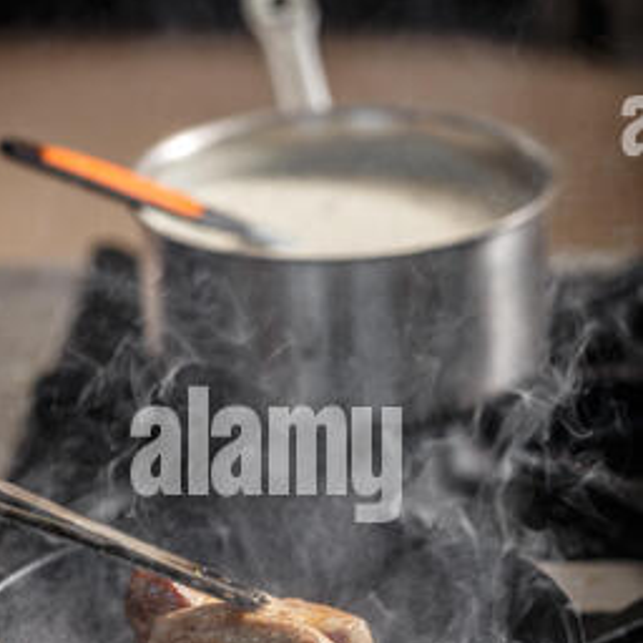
Pixel [342, 162] and the stainless steel saucepan at pixel [365, 270] sit about 8.0 in from each other.
The vector from pixel [172, 465] to pixel [237, 508] has a length of 2.3 in.
The depth at the stainless steel saucepan is 43.2 in.
Looking through the camera, pixel [204, 634] is about 36.4 in away.
Looking through the camera, pixel [342, 162] is about 50.5 in away.
